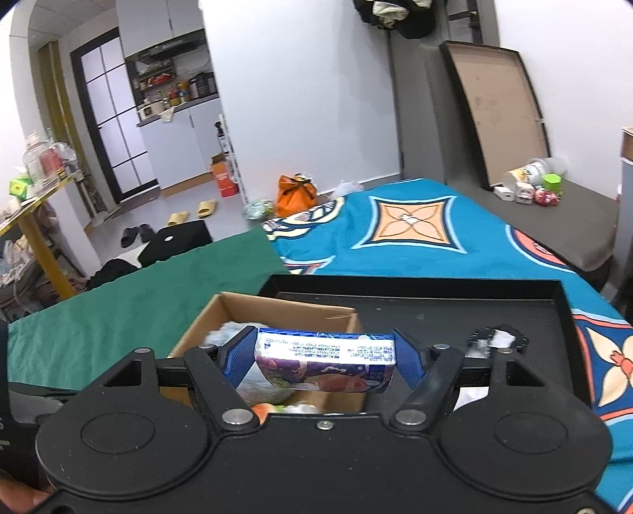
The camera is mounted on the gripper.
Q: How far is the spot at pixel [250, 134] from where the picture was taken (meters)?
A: 1.366
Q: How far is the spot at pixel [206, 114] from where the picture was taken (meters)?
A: 2.081
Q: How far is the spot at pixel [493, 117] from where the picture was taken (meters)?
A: 0.622
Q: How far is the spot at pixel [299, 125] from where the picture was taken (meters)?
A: 1.384
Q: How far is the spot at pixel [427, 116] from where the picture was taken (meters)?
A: 1.229
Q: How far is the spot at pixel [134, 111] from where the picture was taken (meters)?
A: 2.185
